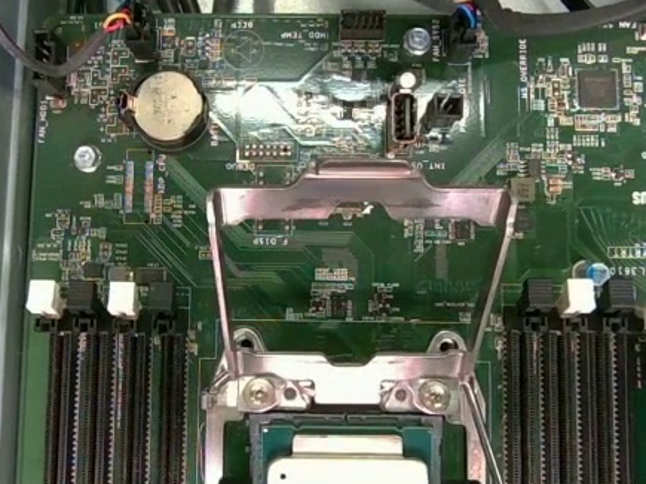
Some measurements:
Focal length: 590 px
* **width of the chip located at (596, 82) in scene:** 11 millimeters
* **measured depth of the chip located at (596, 82):** 168 millimeters
